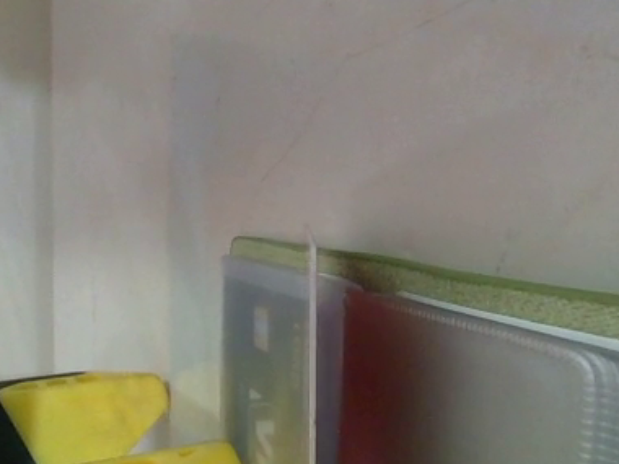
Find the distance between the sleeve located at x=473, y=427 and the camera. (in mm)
99

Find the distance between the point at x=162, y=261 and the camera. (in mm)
270

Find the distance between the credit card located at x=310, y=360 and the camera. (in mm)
133

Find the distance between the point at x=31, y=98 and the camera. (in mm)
631

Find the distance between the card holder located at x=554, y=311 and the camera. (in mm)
87

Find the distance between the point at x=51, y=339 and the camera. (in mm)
627

